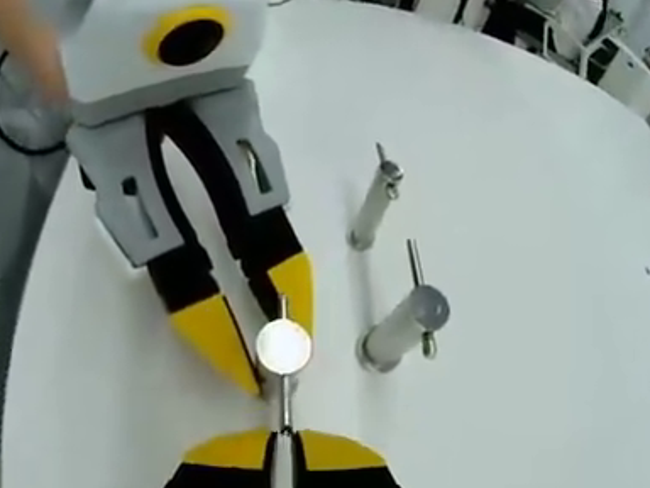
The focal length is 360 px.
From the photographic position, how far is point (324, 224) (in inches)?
9.03

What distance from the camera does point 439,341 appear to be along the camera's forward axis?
201mm

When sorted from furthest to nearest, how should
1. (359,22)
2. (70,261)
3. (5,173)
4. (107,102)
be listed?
1. (359,22)
2. (5,173)
3. (70,261)
4. (107,102)

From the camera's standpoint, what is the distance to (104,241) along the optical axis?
193 mm

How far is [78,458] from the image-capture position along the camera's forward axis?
0.409ft

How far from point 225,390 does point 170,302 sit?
68 mm

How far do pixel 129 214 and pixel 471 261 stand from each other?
0.213 meters

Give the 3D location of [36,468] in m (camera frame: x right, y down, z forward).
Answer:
(-0.147, 0.116, 0.113)

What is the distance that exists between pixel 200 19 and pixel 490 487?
0.255 m

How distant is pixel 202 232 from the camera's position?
209mm

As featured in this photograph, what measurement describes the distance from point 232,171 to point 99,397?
0.436 ft

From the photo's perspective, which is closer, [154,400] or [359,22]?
[154,400]

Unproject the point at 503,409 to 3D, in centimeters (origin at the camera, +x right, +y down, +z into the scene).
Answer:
(11.4, 9.7, 18.5)

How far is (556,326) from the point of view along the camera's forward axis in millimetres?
225

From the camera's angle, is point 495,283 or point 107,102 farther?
point 495,283

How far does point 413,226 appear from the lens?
243 millimetres

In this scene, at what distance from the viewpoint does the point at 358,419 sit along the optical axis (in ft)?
0.551

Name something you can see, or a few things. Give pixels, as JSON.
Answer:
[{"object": "thin wire cotter pin", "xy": [285, 407]}]
